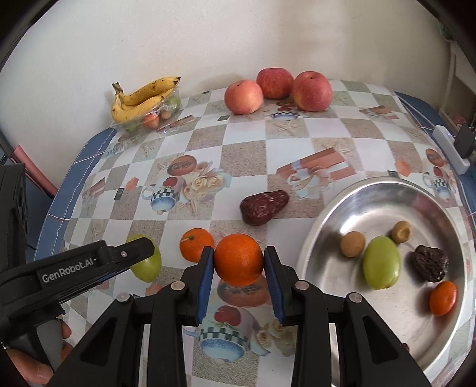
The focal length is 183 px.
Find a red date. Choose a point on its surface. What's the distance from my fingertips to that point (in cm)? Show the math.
Where the fingertips would meet: pixel (238, 254), depth: about 12.9 cm
Red date: pixel (263, 207), depth: about 17.9 cm
Ahead = object depth - fingertip depth = 17.9 - 12.9 = 5.0 cm
Right of the fingertips: about 2.5 cm
Down from the fingertips: about -3.3 cm
Distance = sqrt(ahead^2 + right^2 + down^2) = sqrt(5.0^2 + 2.5^2 + (-3.3)^2) = 6.5 cm
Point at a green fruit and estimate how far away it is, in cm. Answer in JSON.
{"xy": [381, 262], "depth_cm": 11.7}
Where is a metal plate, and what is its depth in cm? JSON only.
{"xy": [351, 205], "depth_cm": 16.2}
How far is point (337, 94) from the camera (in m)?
0.303
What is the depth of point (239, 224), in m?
0.206
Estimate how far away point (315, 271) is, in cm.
14.7
